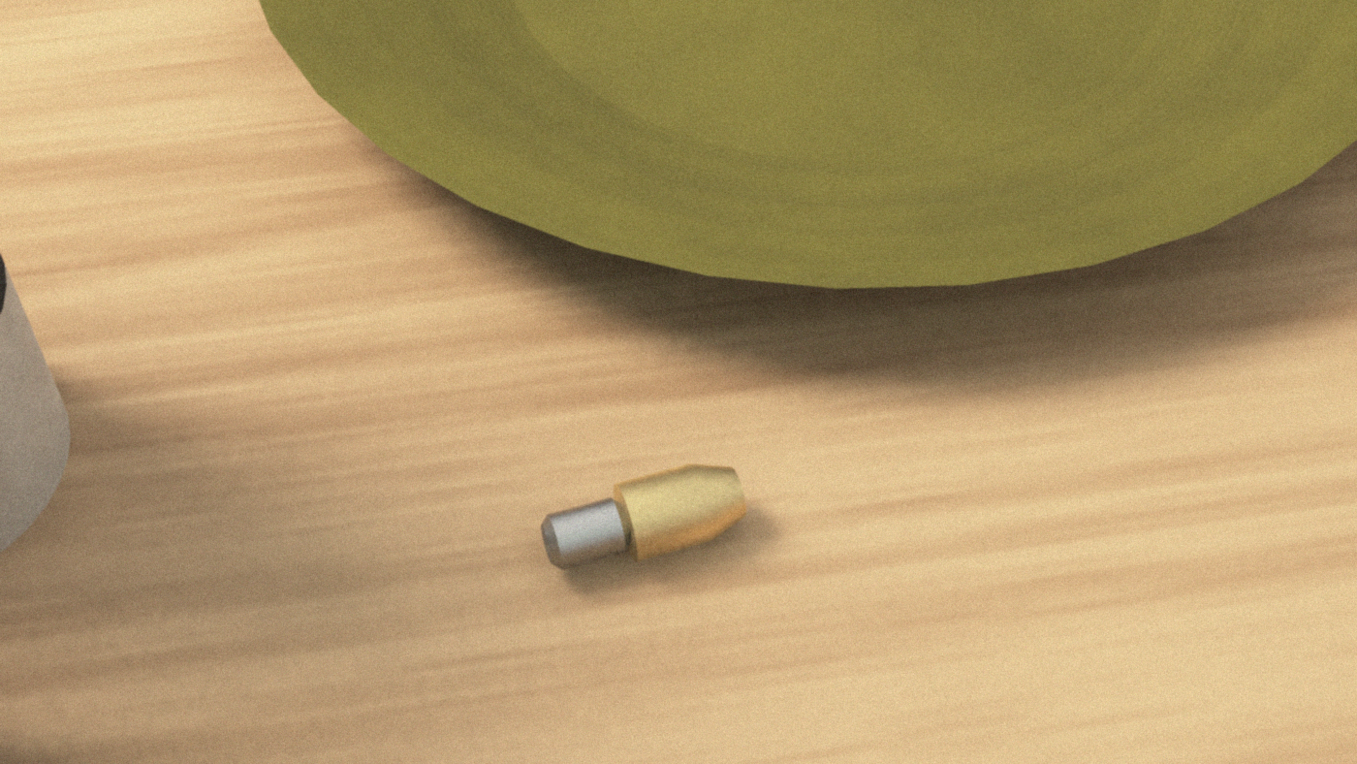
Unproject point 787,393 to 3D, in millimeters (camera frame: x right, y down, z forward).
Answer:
(20, 2, 335)

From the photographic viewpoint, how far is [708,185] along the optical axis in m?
0.36

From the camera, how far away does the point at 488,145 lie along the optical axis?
0.35m

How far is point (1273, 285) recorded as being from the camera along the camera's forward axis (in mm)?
351

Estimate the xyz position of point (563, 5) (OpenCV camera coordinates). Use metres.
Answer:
(-0.026, -0.084, 0.404)

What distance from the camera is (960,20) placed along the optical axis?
1.309ft

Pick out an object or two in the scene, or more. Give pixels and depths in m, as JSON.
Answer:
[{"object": "plug", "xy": [647, 516], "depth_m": 0.301}]

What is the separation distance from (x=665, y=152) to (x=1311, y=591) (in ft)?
0.49

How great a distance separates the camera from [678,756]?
286 millimetres

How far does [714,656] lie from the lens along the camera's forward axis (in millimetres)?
298

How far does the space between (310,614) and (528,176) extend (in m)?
0.10

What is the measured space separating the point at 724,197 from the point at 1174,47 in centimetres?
11.0

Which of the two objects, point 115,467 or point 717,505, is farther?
point 115,467

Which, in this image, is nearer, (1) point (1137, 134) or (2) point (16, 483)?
(2) point (16, 483)

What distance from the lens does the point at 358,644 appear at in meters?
0.30

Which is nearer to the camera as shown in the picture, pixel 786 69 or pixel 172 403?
pixel 172 403

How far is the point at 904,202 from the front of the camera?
35.3cm

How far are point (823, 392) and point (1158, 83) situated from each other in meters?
0.11
